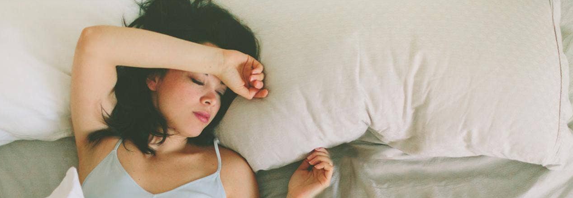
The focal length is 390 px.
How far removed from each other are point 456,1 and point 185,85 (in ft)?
1.98

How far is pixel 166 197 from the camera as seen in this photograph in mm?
899

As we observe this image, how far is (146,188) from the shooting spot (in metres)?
0.91

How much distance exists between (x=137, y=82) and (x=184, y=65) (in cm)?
21

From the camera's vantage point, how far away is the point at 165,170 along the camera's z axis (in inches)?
37.6

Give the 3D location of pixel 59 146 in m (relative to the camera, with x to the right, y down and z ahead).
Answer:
(-0.60, 0.12, 1.02)

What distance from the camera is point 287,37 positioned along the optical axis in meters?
0.85

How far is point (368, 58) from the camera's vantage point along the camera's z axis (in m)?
0.79

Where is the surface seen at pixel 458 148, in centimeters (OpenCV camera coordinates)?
(37, 11, 84)

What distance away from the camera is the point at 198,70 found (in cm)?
85

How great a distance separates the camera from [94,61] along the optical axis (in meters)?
0.80

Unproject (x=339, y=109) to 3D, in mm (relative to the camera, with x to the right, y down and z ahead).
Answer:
(114, 23, 834)

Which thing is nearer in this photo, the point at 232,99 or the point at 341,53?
the point at 341,53

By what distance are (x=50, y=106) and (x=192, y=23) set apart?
15.6 inches

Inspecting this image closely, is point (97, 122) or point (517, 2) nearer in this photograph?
point (517, 2)

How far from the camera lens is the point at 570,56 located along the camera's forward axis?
92 centimetres

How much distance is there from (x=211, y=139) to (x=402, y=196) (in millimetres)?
511

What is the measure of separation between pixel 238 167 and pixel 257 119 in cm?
16

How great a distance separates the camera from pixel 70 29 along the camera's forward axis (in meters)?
0.93

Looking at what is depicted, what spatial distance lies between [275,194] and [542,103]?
65 cm
